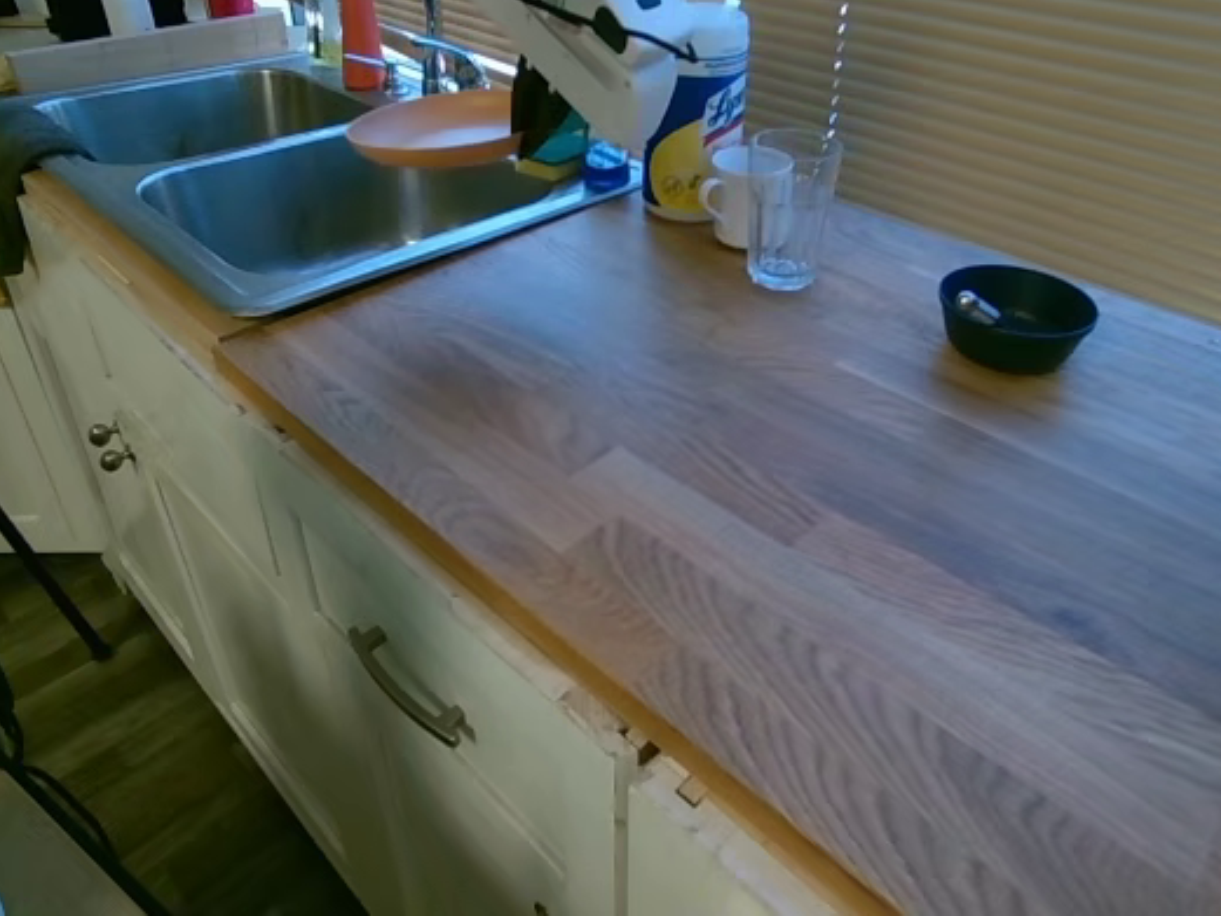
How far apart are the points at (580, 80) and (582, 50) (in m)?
0.02
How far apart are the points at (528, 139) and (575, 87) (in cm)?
9.2
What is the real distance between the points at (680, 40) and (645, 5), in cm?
3.4
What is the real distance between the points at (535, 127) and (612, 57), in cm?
13.6
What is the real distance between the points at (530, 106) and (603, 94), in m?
0.10
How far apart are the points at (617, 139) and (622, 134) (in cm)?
0.8
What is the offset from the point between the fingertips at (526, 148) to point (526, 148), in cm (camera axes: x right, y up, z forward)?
0.2, -0.4, -1.9
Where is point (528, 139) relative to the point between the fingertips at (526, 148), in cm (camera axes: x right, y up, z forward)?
0.5, 0.2, -2.7
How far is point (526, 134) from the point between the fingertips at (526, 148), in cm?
2.8
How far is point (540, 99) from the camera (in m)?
0.73
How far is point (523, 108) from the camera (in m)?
0.75
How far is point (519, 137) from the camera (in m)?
0.77
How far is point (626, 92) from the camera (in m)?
0.65
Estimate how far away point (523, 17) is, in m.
0.69
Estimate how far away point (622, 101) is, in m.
0.66
